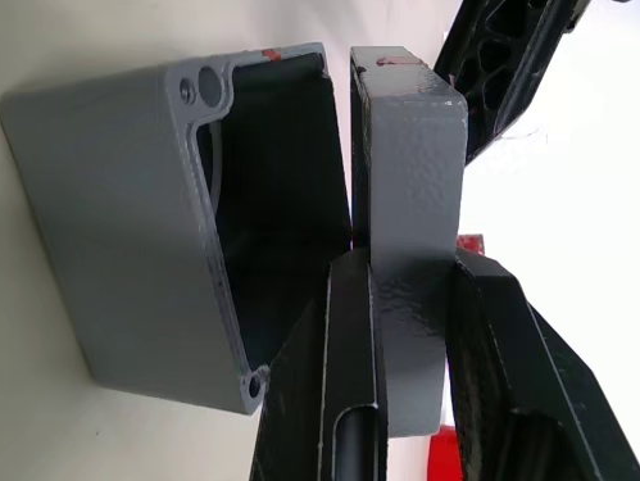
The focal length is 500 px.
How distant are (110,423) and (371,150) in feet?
0.278

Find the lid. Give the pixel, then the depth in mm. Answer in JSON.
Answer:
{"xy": [411, 203], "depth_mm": 82}

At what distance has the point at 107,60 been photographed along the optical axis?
10.8 cm

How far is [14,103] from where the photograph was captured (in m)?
0.085

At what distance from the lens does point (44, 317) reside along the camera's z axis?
0.316ft

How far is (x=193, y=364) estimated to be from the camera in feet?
0.321

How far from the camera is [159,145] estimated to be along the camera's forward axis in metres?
0.081

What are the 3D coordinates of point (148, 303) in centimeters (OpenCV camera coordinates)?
(-3.3, 1.2, 9.5)

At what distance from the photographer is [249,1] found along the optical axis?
16.9 centimetres

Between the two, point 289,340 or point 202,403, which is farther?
point 202,403

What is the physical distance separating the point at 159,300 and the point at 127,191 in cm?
2.1

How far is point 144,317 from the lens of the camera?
0.097m

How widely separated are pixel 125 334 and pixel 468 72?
108mm

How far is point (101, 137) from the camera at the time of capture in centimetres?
8.3

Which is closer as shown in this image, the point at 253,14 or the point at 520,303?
the point at 520,303

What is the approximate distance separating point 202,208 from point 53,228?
0.032 metres

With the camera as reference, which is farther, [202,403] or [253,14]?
[253,14]

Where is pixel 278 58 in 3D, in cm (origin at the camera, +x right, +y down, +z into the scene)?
(-0.8, -3.8, 10.2)

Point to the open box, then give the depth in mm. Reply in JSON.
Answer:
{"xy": [157, 249], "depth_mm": 90}
